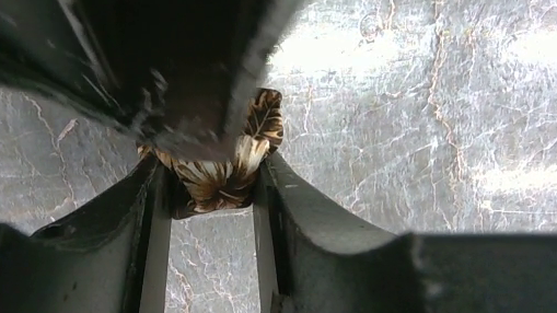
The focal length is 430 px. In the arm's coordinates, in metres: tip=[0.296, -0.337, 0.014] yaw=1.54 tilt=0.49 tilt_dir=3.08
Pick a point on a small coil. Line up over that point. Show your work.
Small coil: pixel (219, 171)
Spot straight below the gripper: (213, 147)
Offset right in the image ≈ 0.002 m
Offset up in the image ≈ 0.009 m, ignoring height (the point only appears below the landing spot because of the viewpoint)
Image right, in the arm's axes = (cos(yaw), sin(yaw)) = (cos(1.54), sin(1.54)) = (0.031, 1.000)
Image up, in the arm's axes = (-sin(yaw), cos(yaw)) = (-1.000, 0.031)
Move = offset right × image right + offset up × image up = 0.002 × (0.031, 1.000) + 0.009 × (-1.000, 0.031) = (-0.009, 0.002) m
Goal = tip + move = (0.296, -0.337) + (-0.009, 0.002) = (0.287, -0.335) m
Length of the move = √((-0.009)² + 0.002²) = 0.009 m
Already lined up (within 0.02 m)? 0.009 < 0.02, so yes
